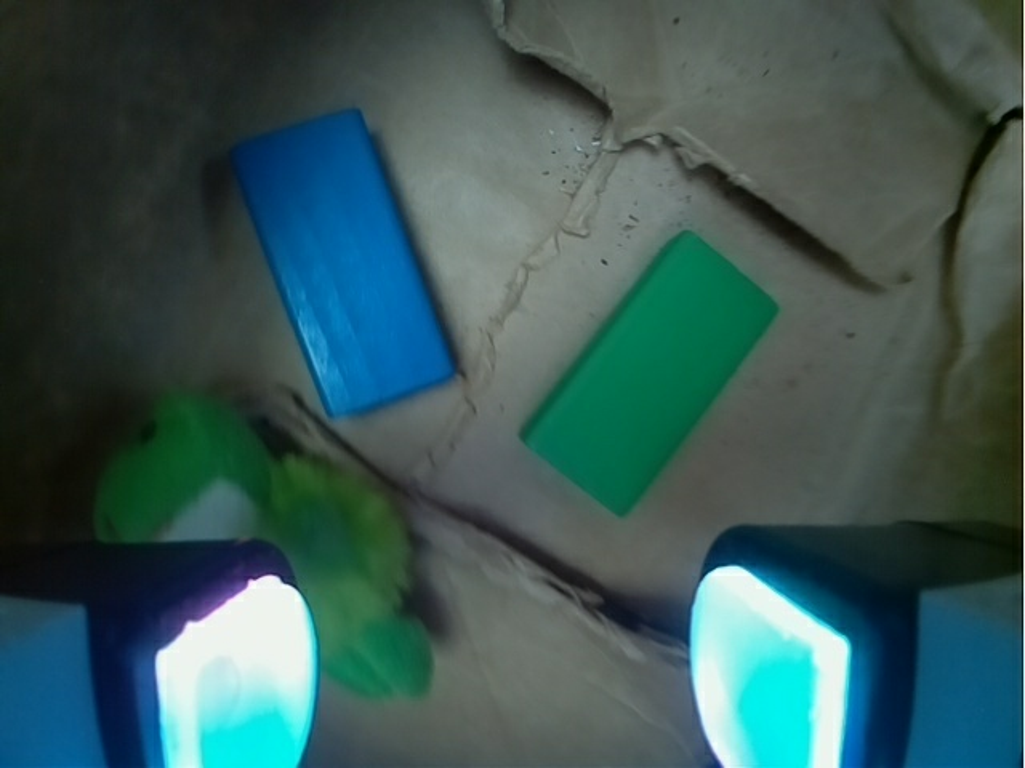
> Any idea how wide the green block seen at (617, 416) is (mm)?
30 millimetres.
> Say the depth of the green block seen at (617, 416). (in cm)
11.8 centimetres.
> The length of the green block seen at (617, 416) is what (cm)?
6.0 centimetres.
